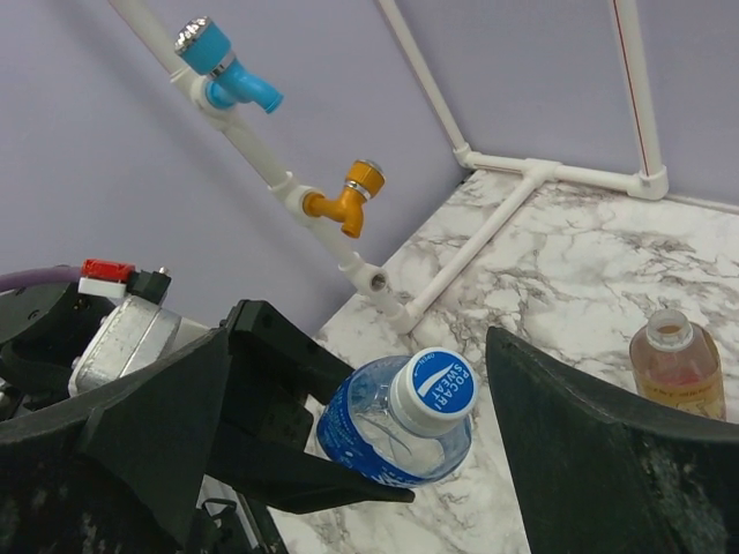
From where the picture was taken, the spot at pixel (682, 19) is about 45.9 centimetres away.
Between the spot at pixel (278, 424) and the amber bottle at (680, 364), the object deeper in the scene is the amber bottle at (680, 364).
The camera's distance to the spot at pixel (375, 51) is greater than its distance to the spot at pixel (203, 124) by 10.9 centimetres.
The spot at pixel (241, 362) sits 24.5 centimetres from the camera.
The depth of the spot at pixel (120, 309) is 18.3 centimetres.
